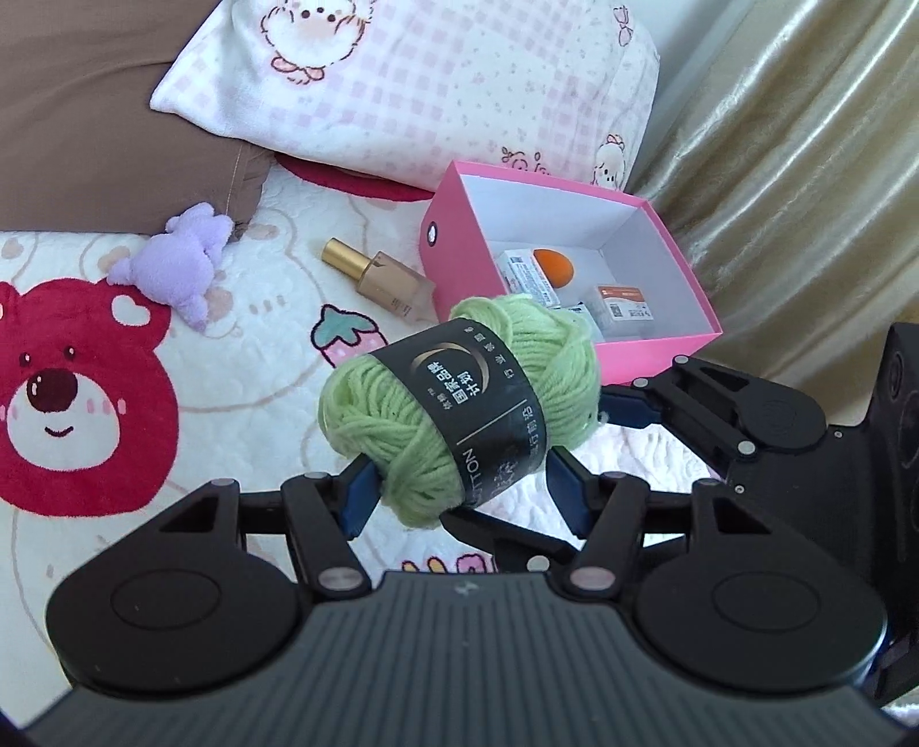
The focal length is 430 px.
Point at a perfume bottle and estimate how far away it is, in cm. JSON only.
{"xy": [378, 279], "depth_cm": 37.7}
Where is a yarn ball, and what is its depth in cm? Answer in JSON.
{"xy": [459, 408], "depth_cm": 13.7}
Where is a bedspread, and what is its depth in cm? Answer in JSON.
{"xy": [247, 368], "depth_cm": 30.9}
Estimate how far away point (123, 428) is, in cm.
24.0
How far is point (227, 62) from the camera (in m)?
0.27
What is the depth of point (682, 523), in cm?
8.6
